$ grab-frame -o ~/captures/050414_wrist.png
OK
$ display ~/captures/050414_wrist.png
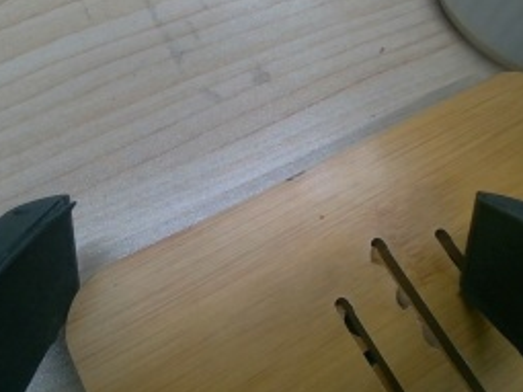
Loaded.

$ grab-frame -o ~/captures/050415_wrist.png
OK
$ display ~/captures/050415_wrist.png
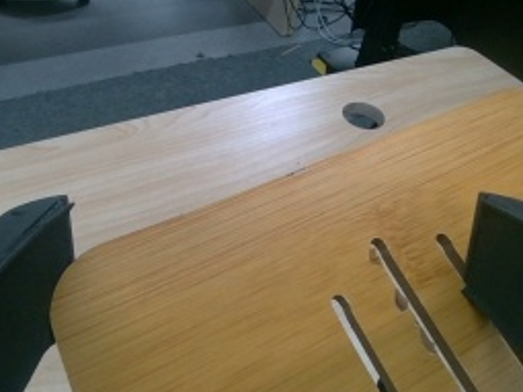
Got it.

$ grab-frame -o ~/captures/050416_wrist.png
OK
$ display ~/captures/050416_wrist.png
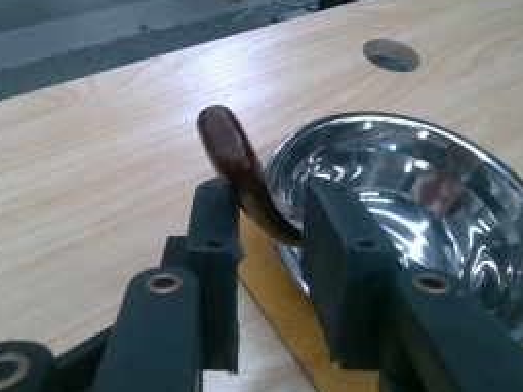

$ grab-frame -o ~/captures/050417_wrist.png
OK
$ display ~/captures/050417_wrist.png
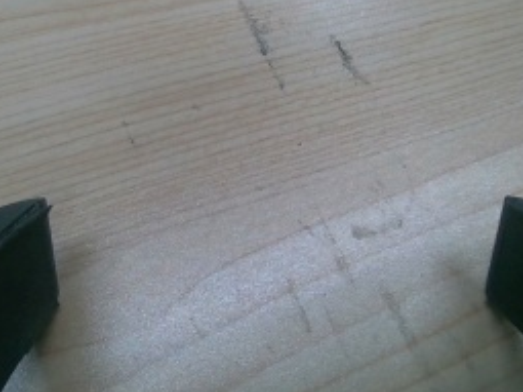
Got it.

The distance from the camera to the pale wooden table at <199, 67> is 0.123 metres.
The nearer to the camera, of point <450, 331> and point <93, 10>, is point <450, 331>.
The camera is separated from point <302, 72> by 0.124 metres.
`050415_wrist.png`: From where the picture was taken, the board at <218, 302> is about 0.083 metres away.
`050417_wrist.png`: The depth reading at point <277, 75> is 0.123 metres.
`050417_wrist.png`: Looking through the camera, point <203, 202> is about 0.106 metres away.
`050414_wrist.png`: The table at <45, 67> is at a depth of 0.122 metres.
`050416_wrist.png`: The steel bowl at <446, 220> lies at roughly 0.245 metres from the camera.
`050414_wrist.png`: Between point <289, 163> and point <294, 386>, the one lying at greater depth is point <289, 163>.
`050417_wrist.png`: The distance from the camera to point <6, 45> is 0.121 metres.
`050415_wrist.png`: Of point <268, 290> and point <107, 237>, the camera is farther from point <107, 237>.
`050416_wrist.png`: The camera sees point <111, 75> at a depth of 0.321 metres.
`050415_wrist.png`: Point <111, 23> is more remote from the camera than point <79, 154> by 1.277 metres.
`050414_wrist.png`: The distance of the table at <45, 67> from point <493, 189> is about 0.125 metres.
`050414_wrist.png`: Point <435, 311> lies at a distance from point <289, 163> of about 0.051 metres.
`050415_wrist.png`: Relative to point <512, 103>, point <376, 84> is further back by 0.459 metres.
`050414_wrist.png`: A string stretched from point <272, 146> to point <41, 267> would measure 0.070 metres.
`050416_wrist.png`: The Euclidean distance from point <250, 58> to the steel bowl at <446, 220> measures 0.199 metres.
